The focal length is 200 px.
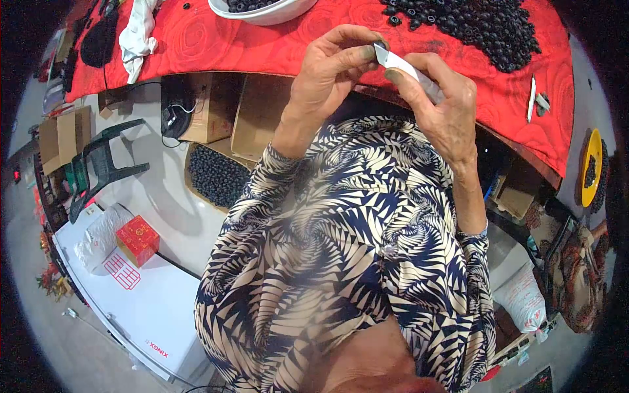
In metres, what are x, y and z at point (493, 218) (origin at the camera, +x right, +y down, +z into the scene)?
(0.981, 0.114, 0.774)

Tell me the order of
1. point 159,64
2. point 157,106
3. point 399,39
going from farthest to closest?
1. point 157,106
2. point 159,64
3. point 399,39

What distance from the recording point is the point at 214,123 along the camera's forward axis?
2.052 feet

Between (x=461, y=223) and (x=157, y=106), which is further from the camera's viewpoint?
(x=157, y=106)

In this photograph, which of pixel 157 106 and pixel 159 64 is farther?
pixel 157 106

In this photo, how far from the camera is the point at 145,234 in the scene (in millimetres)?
1073

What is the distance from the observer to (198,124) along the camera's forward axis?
0.596 metres

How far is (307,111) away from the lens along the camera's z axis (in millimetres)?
213

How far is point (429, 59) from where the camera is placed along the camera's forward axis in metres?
0.124

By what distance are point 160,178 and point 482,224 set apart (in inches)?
55.00

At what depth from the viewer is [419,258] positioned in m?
0.193

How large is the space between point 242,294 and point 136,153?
138.3cm

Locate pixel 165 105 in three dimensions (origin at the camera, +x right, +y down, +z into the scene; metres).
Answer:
(-0.575, -0.360, 0.563)

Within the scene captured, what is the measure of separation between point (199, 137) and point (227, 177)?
18.1 cm

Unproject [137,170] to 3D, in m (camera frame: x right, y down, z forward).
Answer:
(-1.198, -0.192, 0.967)

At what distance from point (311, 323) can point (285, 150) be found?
0.717 ft

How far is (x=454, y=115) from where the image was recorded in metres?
0.133

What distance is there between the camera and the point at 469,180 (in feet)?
0.589

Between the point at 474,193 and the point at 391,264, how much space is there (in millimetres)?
156

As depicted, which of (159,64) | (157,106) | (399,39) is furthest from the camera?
(157,106)

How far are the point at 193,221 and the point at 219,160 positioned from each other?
0.602 meters

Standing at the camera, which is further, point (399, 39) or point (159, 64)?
point (159, 64)

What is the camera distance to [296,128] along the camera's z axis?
239 millimetres
